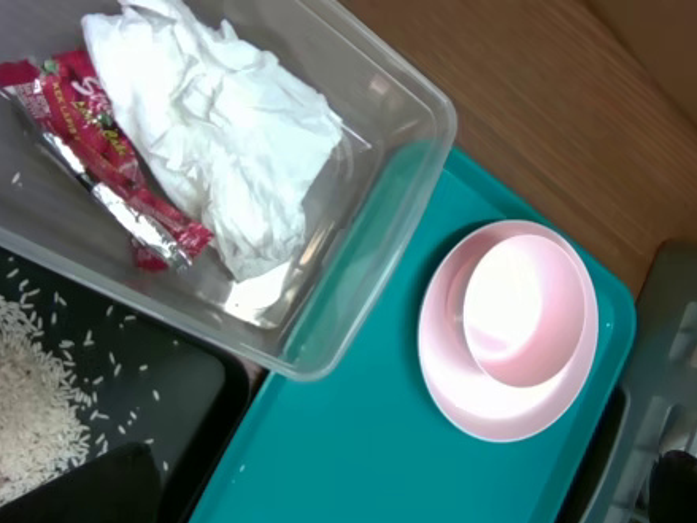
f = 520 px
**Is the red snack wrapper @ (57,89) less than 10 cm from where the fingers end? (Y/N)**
N

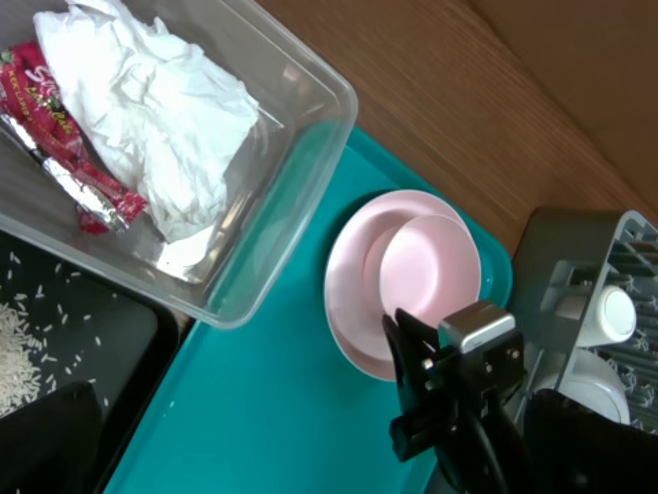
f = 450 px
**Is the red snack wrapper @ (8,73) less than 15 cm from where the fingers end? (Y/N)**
N

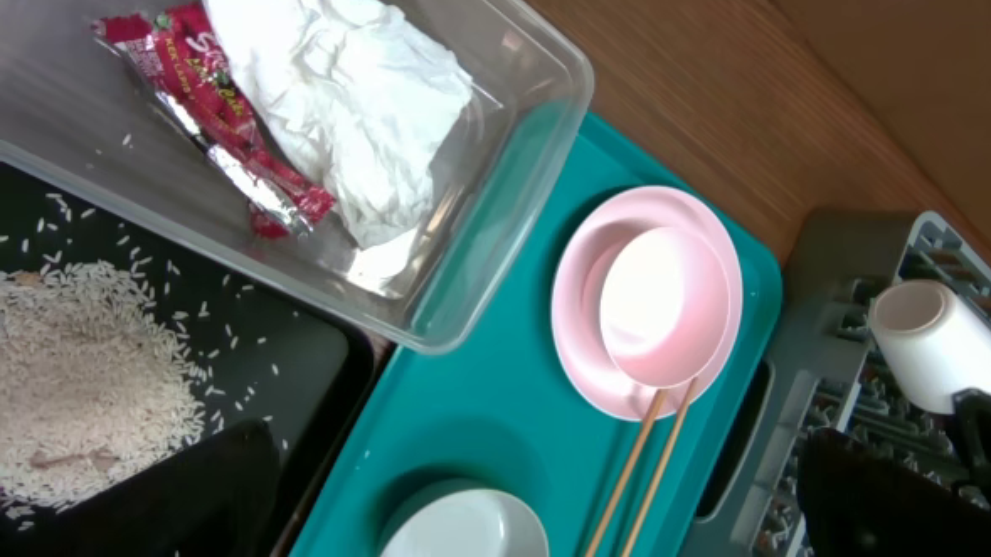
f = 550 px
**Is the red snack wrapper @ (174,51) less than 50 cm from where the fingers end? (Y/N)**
Y

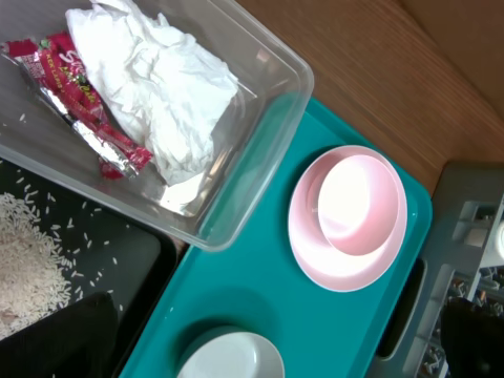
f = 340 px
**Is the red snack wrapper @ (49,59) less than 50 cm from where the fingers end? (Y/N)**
Y

